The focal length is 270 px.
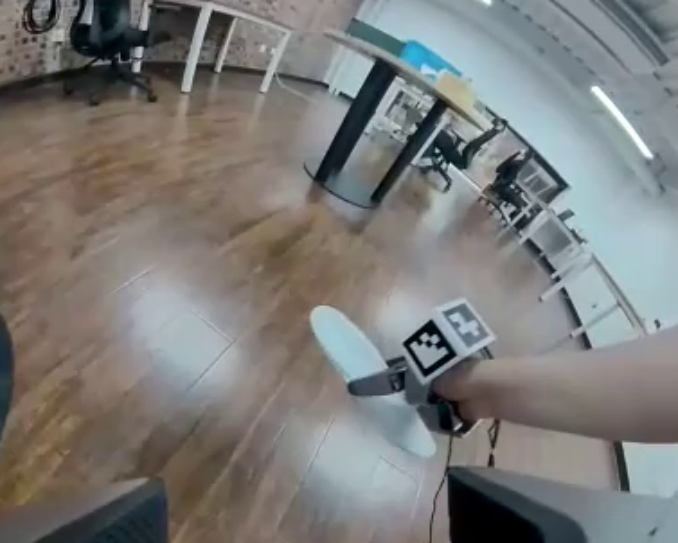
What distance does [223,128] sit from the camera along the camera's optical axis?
1.720 m

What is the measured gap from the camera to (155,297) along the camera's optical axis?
2.174 feet

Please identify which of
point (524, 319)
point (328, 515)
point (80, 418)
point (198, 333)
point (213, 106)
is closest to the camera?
point (80, 418)

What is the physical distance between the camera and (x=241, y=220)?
109.1 centimetres

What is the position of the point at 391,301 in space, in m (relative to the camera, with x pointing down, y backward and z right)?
(0.128, -1.222, 0.235)

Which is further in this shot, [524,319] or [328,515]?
[524,319]

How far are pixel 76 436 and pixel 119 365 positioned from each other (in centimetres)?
19.1

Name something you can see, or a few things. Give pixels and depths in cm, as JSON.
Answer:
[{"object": "held slipper", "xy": [353, 358], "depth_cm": 43.8}]

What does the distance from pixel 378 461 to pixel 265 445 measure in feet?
1.136

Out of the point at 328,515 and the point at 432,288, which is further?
the point at 432,288

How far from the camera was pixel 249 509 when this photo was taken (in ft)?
1.360

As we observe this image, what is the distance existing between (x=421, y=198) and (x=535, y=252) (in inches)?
159.88

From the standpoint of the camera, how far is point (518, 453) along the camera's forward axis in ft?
3.324

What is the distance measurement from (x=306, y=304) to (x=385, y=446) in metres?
0.538

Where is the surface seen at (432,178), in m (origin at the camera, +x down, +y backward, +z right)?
(-1.332, -3.877, 1.313)

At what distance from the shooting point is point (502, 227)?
4.687 m

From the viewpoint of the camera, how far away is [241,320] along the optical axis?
757 mm

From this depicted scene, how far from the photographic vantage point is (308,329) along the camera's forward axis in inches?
33.94
